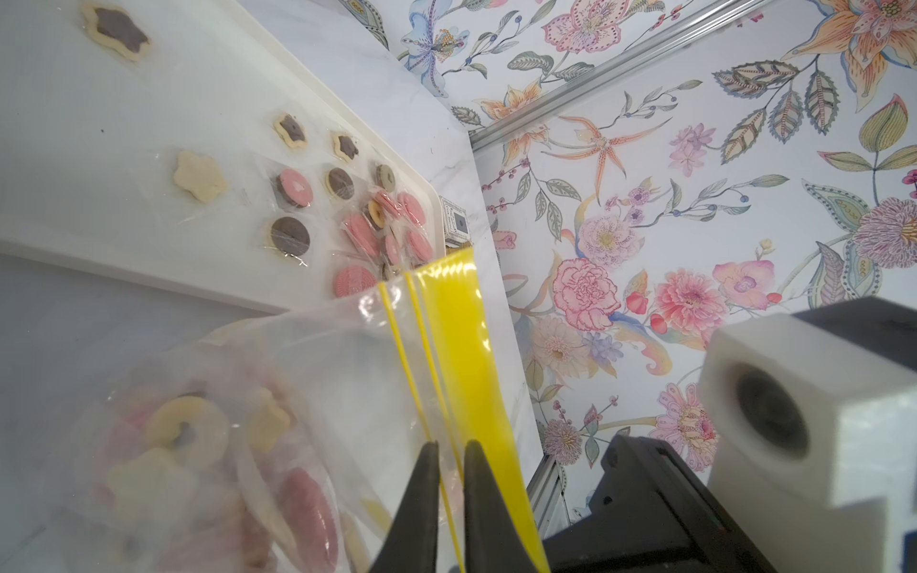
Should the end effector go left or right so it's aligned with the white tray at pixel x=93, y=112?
left

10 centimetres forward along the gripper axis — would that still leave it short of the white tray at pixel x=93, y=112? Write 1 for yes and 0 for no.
1

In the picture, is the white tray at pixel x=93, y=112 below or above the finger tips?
above

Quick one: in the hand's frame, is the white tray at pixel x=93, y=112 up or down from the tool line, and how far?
up 8.5 centimetres

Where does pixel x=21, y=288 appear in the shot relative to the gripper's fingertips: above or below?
above

